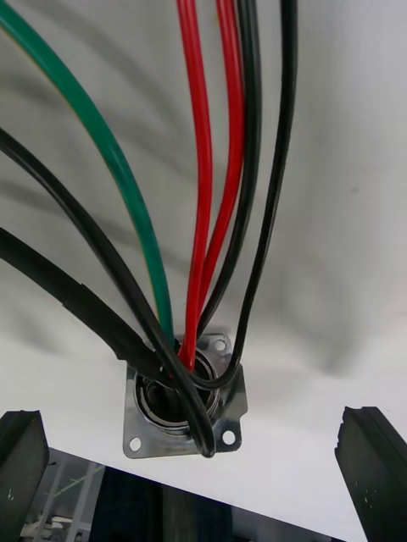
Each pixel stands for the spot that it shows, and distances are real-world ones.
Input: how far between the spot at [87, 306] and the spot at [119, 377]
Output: That's roughly 2.3 inches.
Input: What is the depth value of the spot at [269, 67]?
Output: 2.0 inches from the camera.
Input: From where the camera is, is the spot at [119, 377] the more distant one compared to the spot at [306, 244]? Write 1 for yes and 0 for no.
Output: 1
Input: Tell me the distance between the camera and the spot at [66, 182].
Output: Looks like 2.7 inches.
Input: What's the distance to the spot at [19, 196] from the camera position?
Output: Approximately 2.8 inches.
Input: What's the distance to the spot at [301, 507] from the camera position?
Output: About 8.3 inches from the camera.
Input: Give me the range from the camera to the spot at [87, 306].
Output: I'd estimate 2.6 inches.
